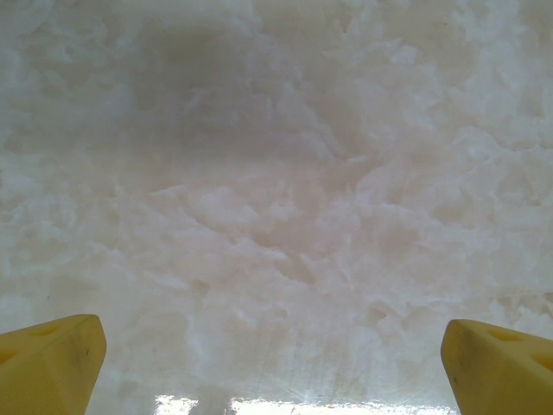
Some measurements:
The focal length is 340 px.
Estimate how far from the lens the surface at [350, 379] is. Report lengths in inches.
about 9.0 in
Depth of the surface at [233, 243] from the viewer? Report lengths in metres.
about 0.223 m
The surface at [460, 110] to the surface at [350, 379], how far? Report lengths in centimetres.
about 20.6 cm
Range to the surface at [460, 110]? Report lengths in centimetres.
about 24.5 cm
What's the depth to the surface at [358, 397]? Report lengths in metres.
about 0.228 m
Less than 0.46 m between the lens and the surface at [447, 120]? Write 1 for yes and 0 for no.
1
